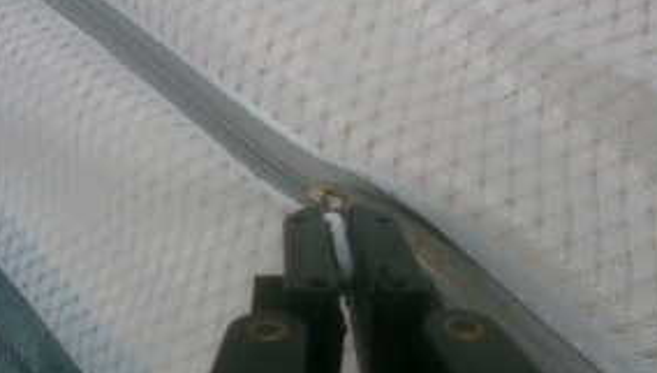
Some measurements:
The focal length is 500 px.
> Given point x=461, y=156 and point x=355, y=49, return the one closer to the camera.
Point x=461, y=156.
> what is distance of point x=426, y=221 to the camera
Approx. 5.5 inches.
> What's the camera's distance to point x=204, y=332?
Approx. 6.2 inches.
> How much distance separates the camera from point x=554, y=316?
Approx. 4.7 inches.
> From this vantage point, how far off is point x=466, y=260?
Approx. 5.3 inches.
